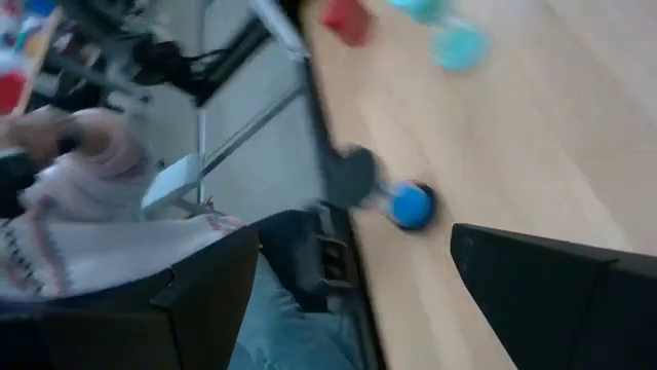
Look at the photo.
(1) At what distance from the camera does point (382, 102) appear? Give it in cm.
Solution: I'd estimate 36.4 cm.
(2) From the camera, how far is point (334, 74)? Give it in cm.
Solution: It's roughly 43.4 cm from the lens.
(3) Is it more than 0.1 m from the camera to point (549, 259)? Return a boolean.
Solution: false
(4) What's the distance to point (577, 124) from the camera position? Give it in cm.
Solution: About 23.6 cm from the camera.
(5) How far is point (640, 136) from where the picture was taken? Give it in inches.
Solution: I'd estimate 8.3 in.
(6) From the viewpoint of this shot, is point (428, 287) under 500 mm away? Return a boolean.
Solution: true
